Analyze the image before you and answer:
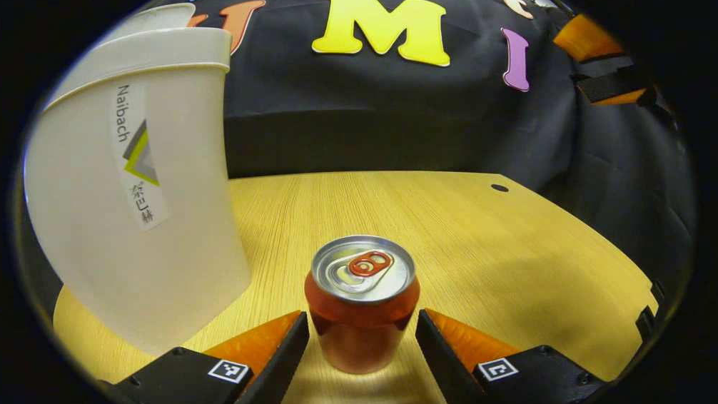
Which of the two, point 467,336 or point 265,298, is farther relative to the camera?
point 265,298

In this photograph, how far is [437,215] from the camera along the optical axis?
38.6 cm

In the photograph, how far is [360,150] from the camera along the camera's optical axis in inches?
22.15

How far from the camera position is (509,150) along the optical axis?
637 mm

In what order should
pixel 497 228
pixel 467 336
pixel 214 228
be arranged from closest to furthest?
pixel 467 336 → pixel 214 228 → pixel 497 228

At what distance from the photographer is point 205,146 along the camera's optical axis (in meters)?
0.139

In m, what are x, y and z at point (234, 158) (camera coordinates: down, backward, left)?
(-0.130, -0.497, 0.307)

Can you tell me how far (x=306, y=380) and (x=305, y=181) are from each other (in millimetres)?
465

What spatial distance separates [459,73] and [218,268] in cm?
68.6

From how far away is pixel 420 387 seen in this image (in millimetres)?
112

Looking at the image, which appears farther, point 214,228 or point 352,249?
point 214,228

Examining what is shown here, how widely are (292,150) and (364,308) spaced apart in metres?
0.502

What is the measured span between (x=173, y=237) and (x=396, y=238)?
271mm

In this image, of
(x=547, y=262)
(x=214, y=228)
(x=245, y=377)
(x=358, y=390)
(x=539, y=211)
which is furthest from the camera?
(x=539, y=211)

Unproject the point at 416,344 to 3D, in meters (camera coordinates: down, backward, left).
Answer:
(0.137, -0.155, -0.049)

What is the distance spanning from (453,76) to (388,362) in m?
0.671

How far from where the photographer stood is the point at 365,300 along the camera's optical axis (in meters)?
0.091

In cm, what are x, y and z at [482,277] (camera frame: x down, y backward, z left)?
(10.0, -23.2, -14.9)

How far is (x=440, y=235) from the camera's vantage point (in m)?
0.324

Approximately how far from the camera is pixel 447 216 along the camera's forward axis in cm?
38.1

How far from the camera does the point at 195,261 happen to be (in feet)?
0.475

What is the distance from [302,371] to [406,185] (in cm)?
45.8

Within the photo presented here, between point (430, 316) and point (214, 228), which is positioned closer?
point (430, 316)
